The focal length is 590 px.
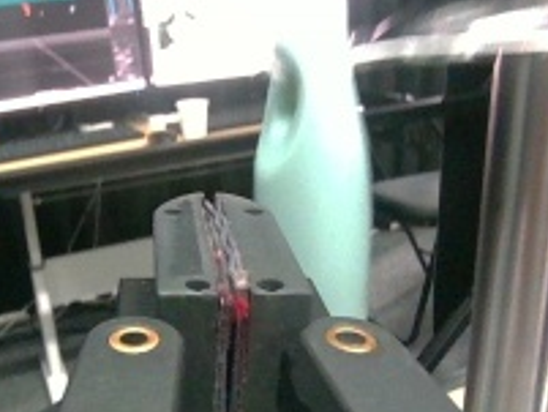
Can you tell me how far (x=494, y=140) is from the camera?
6.10 inches

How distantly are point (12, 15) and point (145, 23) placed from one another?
348 mm

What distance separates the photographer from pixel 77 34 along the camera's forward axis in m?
1.476

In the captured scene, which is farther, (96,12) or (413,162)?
(413,162)

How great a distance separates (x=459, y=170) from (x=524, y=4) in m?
1.497

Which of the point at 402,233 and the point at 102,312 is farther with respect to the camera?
the point at 402,233

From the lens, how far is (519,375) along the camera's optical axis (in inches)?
6.73

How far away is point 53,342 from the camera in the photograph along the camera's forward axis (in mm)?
1699

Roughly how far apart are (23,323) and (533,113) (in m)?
2.146

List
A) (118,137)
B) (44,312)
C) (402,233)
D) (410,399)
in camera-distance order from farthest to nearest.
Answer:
(402,233), (44,312), (118,137), (410,399)

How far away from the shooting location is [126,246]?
1723 mm

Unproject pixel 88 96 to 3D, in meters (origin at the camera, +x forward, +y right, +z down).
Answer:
(1.528, -0.493, -0.292)

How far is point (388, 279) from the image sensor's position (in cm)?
240.2

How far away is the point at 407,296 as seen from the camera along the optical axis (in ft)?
7.474

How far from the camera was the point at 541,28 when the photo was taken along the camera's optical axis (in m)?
0.117

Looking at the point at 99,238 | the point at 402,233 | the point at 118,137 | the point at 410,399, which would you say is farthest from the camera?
the point at 402,233

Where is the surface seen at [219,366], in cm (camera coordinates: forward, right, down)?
(8.2, -0.8, 2.3)

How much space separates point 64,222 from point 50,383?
0.510m

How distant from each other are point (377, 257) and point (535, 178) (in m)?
2.467

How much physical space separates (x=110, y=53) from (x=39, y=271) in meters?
0.633

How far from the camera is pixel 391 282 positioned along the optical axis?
7.822ft

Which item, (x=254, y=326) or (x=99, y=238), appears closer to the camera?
(x=254, y=326)

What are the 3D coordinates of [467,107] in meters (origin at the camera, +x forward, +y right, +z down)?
(1.480, 0.430, -0.223)
